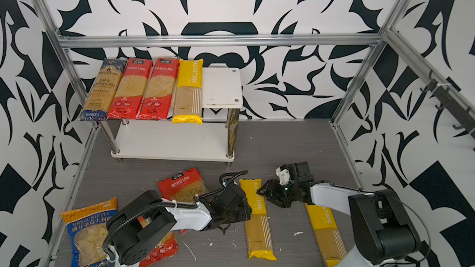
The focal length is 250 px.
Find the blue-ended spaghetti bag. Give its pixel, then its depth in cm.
(101, 92), 80.1 cm
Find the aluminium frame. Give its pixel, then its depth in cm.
(69, 40), 94.6 cm
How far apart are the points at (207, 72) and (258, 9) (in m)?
0.281
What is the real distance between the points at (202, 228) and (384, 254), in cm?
39.2
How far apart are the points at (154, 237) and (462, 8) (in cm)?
98.3
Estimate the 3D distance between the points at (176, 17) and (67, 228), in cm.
82.5
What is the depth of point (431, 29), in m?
0.768
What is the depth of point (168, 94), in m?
0.795
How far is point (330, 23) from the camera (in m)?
0.927
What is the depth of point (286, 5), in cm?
87.9
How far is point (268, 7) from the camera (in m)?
0.888
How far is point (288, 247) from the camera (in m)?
0.858
